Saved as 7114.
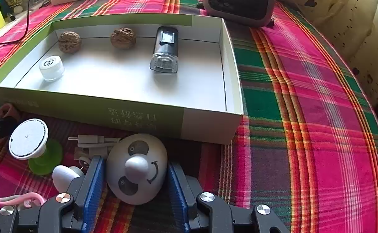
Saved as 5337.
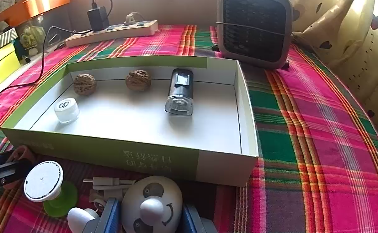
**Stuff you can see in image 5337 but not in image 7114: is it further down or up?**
up

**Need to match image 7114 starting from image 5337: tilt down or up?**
down

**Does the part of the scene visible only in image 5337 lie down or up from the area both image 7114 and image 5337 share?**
up

